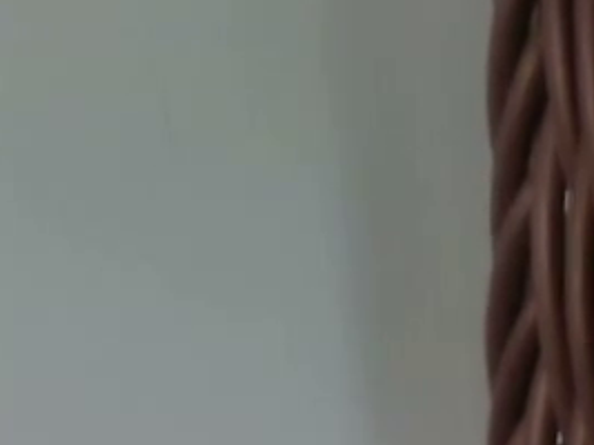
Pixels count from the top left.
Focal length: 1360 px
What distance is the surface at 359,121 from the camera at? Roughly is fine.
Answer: 30 cm
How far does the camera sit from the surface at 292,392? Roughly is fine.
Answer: 30 cm
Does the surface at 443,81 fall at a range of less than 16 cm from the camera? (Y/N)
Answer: N
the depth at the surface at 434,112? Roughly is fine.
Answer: 31 cm
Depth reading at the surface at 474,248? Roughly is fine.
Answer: 32 cm
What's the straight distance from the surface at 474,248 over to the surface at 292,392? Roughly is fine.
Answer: 5 cm
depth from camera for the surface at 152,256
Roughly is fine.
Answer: 28 cm
